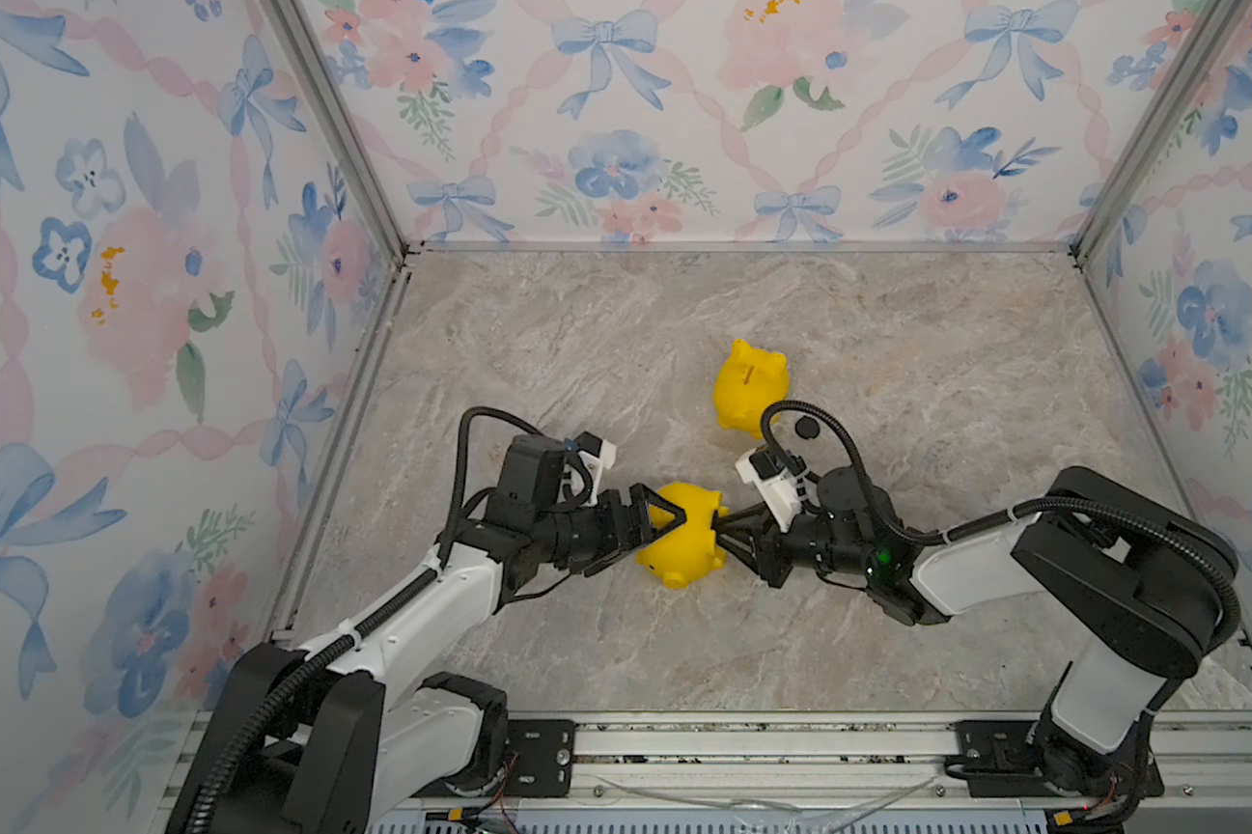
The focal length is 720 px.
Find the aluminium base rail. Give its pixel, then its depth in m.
(716, 774), 0.752 m
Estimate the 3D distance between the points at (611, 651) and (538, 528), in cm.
21.0
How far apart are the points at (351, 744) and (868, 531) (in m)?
0.468
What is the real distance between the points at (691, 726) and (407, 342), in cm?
68.5
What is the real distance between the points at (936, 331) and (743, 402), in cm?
36.7
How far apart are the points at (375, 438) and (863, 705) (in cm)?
72.2
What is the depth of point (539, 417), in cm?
102.3
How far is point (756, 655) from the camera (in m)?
0.829
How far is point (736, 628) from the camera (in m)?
0.847
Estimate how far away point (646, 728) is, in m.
0.788
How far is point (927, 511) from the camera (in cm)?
93.9
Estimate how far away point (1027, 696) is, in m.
0.802
